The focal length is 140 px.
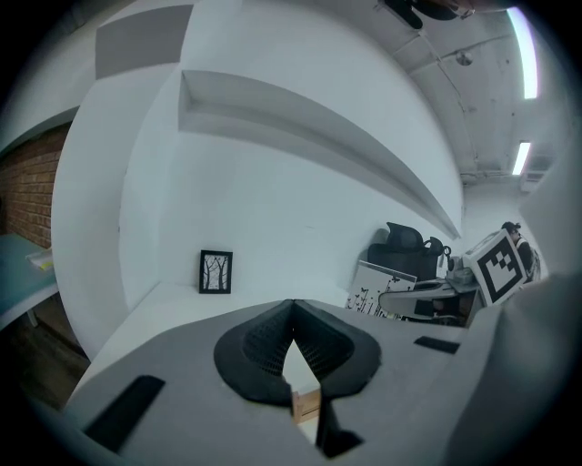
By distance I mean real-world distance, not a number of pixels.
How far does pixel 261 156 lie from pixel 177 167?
310 mm

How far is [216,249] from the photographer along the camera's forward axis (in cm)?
45.5

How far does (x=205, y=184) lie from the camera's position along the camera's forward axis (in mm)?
419

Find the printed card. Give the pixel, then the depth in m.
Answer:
[380,289], 0.171 m

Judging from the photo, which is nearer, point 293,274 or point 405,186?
point 293,274

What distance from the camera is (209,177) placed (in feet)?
1.382

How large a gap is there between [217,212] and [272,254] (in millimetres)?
258

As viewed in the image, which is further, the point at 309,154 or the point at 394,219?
the point at 394,219

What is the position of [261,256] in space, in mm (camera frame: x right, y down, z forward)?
(-121, 94, 520)

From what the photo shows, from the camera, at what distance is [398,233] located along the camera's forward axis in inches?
27.68

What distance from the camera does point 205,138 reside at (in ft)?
1.291

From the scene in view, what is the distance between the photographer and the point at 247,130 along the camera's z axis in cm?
44.6

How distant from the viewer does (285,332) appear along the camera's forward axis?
0.092 m

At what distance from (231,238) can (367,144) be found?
740mm

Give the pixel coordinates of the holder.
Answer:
(306, 402)

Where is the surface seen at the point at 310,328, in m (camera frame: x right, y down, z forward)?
(0.012, 0.065, 0.081)

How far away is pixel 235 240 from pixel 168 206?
0.896 feet

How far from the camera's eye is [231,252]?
469 millimetres

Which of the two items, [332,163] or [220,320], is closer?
[220,320]
